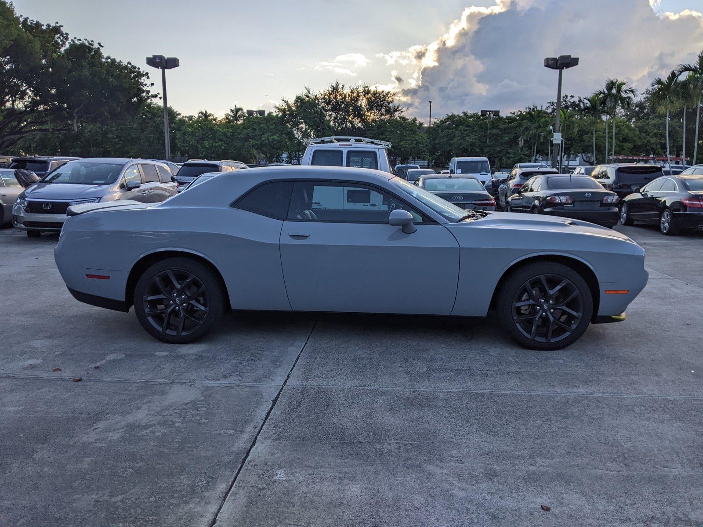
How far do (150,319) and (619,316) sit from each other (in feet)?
13.2

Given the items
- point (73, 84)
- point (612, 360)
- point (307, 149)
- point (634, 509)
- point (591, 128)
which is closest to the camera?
point (634, 509)

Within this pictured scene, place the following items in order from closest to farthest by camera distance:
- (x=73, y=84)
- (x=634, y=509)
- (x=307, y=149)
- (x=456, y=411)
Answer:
1. (x=634, y=509)
2. (x=456, y=411)
3. (x=307, y=149)
4. (x=73, y=84)

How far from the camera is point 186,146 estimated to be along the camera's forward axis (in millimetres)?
51000

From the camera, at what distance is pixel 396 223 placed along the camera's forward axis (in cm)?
489

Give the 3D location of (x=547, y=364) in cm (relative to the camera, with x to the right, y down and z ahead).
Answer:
(155, 80, 476)

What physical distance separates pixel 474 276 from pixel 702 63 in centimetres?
4357

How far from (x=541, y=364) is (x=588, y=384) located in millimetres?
466

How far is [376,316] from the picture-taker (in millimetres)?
5480

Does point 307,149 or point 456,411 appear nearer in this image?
point 456,411

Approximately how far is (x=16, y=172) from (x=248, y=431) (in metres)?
13.2

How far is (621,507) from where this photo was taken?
2801mm

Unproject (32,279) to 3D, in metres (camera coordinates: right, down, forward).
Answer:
(-4.26, 0.21, 8.02)

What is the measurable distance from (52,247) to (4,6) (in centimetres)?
2907

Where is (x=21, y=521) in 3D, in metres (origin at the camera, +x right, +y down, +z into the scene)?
(-1.46, 1.14, 2.65)

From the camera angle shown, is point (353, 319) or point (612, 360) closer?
point (612, 360)

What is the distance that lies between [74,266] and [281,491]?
333 centimetres

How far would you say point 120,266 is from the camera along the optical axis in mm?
5164

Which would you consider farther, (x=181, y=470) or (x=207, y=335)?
(x=207, y=335)

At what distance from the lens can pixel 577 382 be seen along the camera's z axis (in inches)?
172

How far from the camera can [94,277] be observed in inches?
206

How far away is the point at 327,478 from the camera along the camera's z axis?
9.93 ft

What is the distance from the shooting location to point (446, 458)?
3236mm
